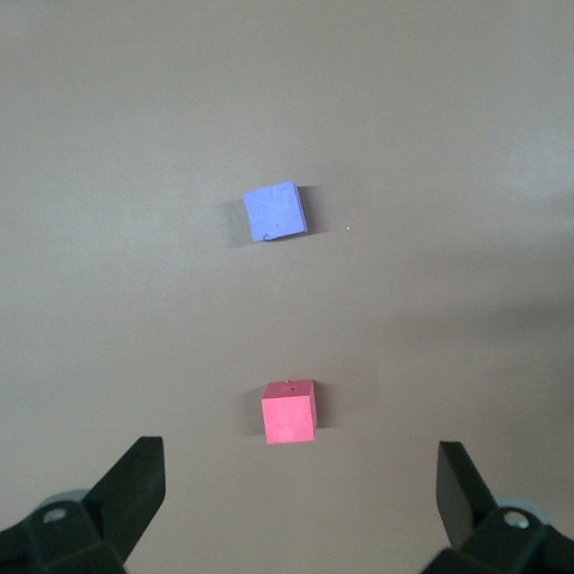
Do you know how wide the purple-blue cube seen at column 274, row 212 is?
6.7 cm.
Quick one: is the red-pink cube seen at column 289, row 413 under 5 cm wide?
Nope.
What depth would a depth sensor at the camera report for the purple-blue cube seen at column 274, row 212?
54.4 cm.
